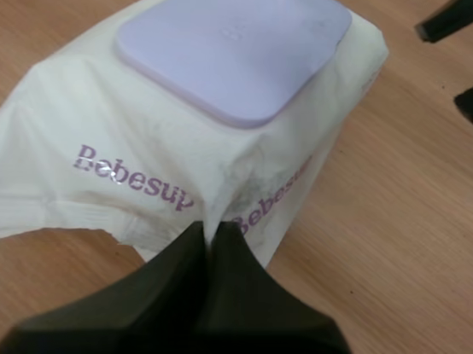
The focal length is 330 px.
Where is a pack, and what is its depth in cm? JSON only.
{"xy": [143, 141], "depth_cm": 11.9}
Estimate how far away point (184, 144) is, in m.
0.117
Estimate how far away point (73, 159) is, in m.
0.122
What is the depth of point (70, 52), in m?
0.127
